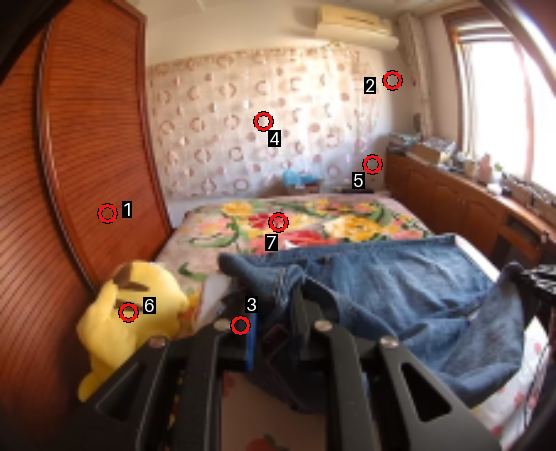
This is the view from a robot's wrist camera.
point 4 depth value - 1.7 m
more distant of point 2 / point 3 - point 2
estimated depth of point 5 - 2.0 m
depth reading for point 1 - 0.6 m
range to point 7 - 1.1 m
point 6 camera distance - 0.4 m
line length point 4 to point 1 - 1.6 m
